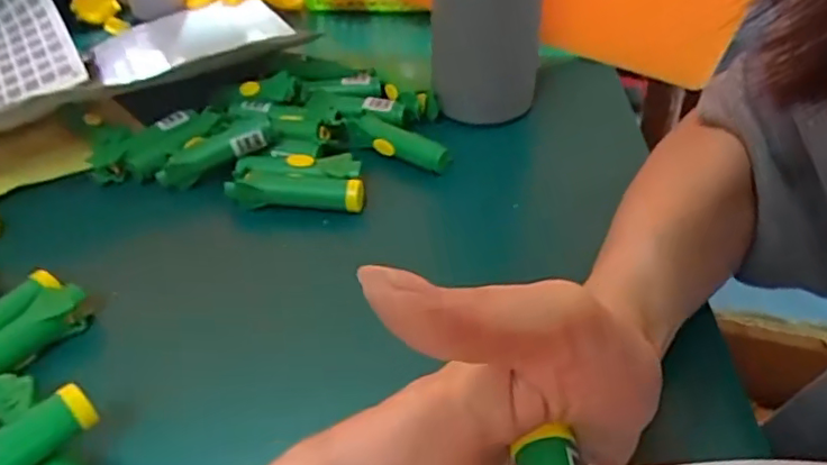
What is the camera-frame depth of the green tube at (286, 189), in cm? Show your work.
Opposite edges: (224, 188), (365, 194)
Real size across the line of sight ≈ 8.6 cm
Apparent size = √((365 - 224)² + (194 - 188)²) = 141 px
Focal length ≈ 640 px
Distance from the camera = focal length × real size / apparent size = 640 × 8.6 / 141 = 39.0 cm
